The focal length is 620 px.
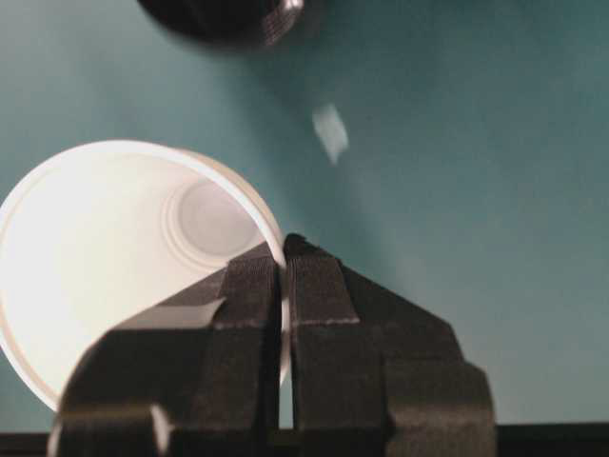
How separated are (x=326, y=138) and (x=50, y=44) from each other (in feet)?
0.463

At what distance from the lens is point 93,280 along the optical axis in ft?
0.578

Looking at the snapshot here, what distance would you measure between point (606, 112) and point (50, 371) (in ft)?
0.779

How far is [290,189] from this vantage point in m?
0.298

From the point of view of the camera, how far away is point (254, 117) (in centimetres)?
29.1

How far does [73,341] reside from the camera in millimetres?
171

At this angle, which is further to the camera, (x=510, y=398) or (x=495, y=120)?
(x=510, y=398)

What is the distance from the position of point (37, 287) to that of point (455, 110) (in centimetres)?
18.9

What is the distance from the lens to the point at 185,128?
0.978 ft

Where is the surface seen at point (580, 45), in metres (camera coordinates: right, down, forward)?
(0.117, -0.080, 0.257)

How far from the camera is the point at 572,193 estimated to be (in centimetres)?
27.5

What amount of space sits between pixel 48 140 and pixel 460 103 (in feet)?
0.664

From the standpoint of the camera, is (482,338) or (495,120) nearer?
(495,120)

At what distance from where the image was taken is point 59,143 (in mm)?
312

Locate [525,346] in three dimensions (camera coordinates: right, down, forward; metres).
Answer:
(0.109, 0.052, 0.298)

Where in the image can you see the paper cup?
[106, 248]

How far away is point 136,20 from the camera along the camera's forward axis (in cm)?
28.7

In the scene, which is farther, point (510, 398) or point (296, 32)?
point (510, 398)
